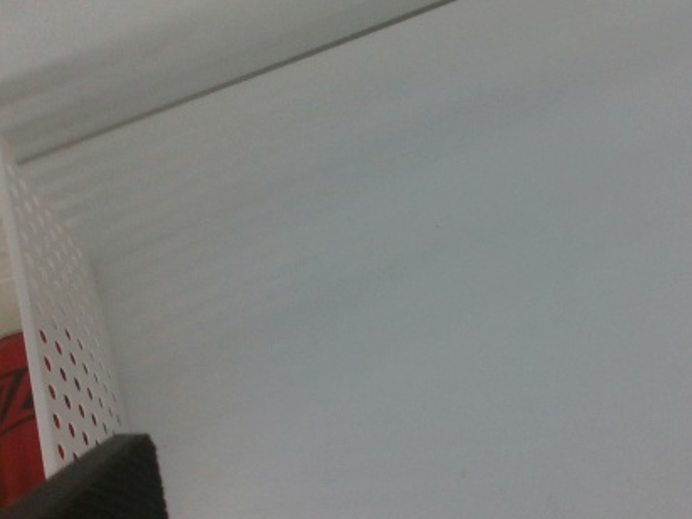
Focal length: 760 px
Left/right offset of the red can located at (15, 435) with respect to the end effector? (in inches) Best guess: 8.8 in left.
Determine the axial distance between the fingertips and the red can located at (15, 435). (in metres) 0.255 m along the approach axis.
